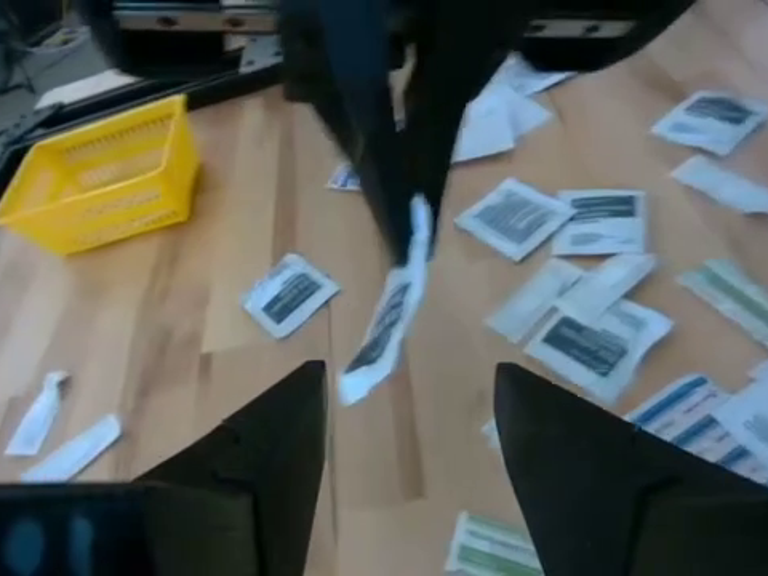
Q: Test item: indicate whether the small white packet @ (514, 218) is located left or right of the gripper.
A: right
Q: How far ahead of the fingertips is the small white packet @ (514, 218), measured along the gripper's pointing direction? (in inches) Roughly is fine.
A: about 9 inches
